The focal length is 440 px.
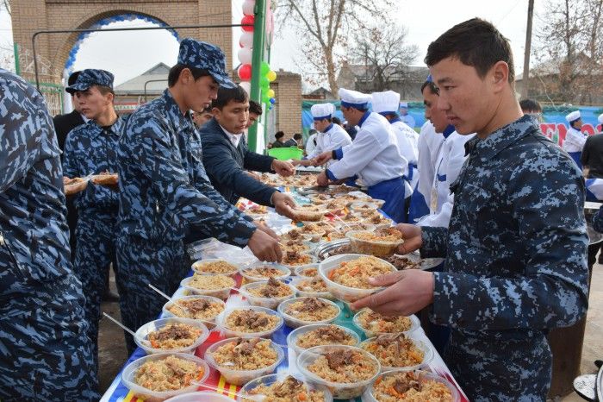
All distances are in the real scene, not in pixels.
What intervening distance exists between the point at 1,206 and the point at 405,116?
1434 cm

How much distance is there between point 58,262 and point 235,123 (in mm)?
2270

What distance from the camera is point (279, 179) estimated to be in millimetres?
6617

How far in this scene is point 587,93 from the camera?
22625 millimetres

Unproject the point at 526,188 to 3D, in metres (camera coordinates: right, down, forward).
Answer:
(0.64, -0.04, 1.26)

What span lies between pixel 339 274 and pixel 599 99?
87.4 feet

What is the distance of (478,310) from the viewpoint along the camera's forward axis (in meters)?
1.23

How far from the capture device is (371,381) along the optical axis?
1383 millimetres

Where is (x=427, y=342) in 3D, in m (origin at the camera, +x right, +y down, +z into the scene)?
(0.49, 0.55, 1.72)

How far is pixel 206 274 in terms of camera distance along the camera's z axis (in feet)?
7.76

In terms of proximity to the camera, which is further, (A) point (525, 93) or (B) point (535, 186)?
(A) point (525, 93)

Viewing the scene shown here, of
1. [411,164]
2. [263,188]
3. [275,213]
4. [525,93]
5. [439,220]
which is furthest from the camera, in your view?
[525,93]

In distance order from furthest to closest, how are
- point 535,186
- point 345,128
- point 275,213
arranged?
1. point 345,128
2. point 275,213
3. point 535,186

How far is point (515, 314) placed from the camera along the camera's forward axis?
119 centimetres

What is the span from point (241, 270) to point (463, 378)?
1.30 meters

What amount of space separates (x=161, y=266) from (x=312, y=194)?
2950mm

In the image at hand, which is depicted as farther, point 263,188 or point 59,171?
point 263,188

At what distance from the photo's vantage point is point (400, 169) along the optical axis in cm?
553

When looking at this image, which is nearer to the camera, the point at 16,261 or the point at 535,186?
the point at 535,186

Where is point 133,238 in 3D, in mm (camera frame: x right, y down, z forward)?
(-938, 209, 2461)

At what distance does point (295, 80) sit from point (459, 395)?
15.9m

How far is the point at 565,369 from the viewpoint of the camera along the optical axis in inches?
129

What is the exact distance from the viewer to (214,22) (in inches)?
569
